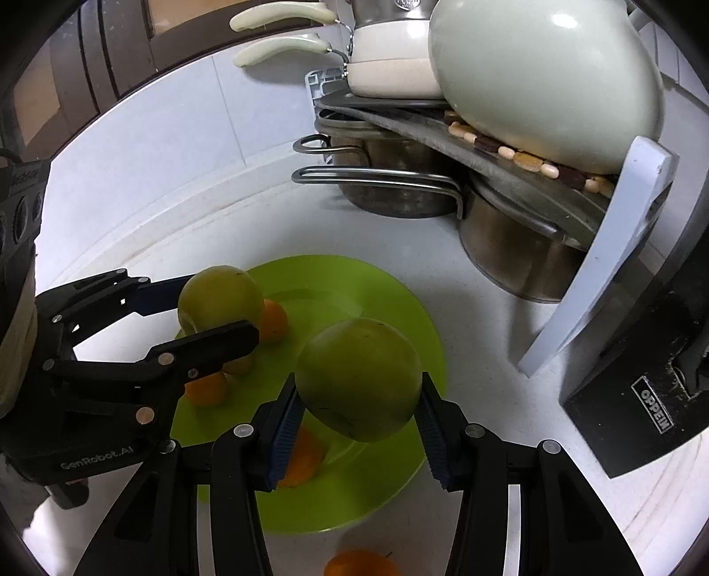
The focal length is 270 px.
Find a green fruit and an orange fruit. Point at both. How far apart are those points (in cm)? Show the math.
Green fruit: pixel (358, 375), depth ~ 8.6 cm
Orange fruit: pixel (309, 450), depth ~ 12.7 cm
Offset across the image ~ 6.0 cm
Depth offset = 12.7 - 8.6 = 4.1 cm
Distance = sqrt(offset across the image**2 + depth offset**2) = sqrt(6.0**2 + 4.1**2) = 7.3 cm
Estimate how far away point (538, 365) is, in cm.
13.6
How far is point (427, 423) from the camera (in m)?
0.089
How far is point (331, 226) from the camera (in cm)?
30.4
